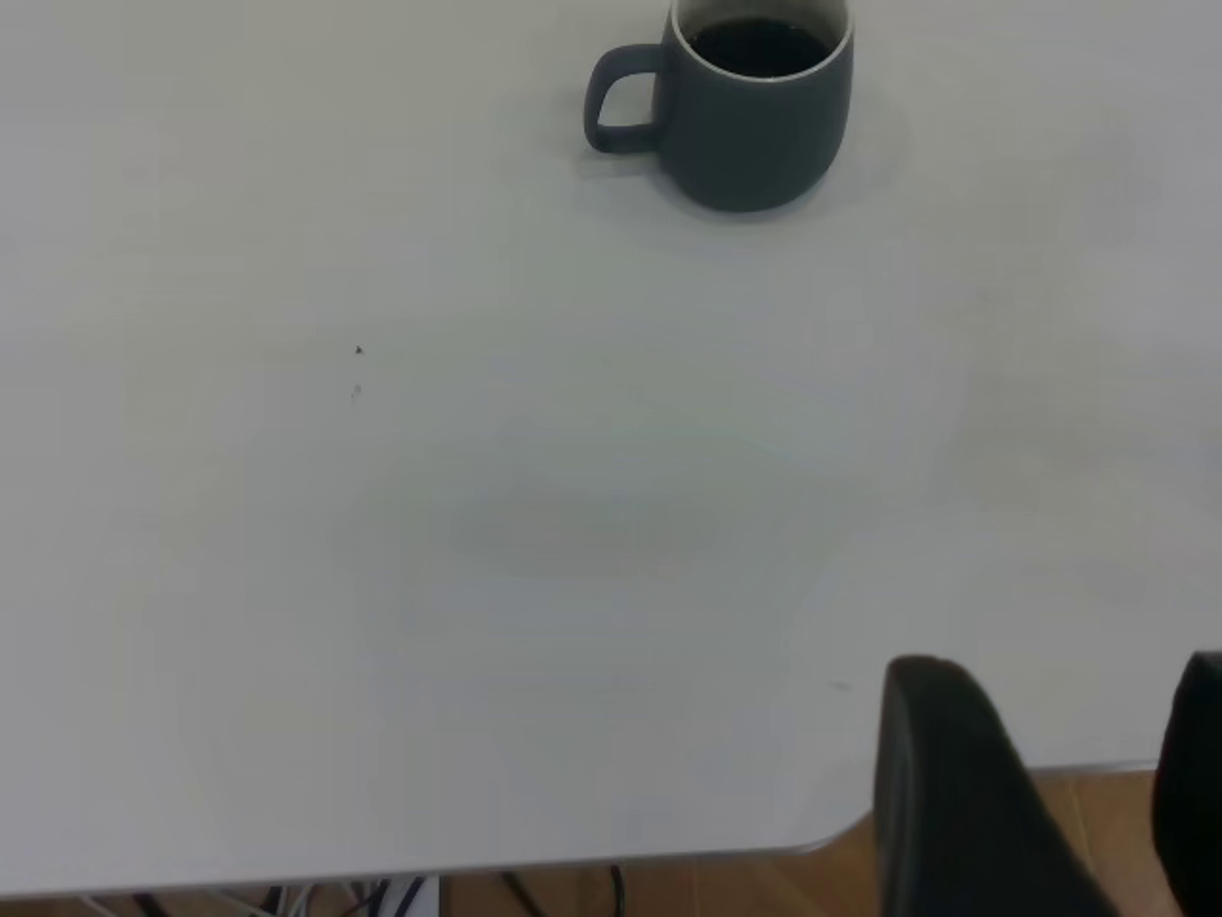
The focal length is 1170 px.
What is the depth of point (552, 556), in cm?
50.2
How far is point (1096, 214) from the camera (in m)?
0.57
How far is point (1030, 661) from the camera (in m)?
0.48
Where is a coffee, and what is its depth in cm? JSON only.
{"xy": [757, 46], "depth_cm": 55.7}
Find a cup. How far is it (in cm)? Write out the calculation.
Position in the image: (770, 138)
Edge pixels: (585, 106), (848, 106)
Apparent span = 848 - 585 = 263 px
Real span ≈ 12.2 cm
Depth = focal length · real span / apparent span = 1170 · 12.2 / 263 = 54.3 cm
